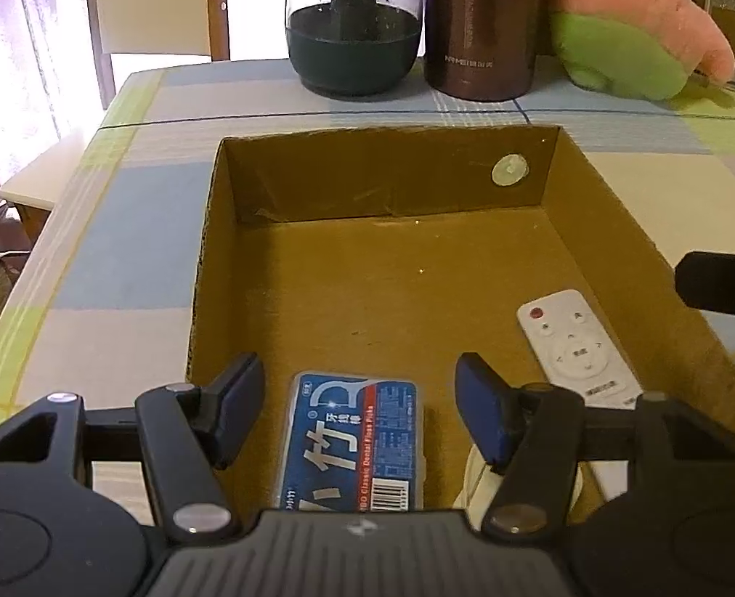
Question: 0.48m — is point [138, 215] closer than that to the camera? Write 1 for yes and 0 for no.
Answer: 1

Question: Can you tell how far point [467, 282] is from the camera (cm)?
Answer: About 30.6cm.

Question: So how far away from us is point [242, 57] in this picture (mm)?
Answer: Approximately 1295mm.

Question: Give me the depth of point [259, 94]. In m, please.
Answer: Approximately 0.469m.

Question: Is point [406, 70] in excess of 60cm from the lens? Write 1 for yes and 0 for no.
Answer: 0

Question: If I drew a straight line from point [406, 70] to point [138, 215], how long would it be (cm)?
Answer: That's roughly 27.7cm.

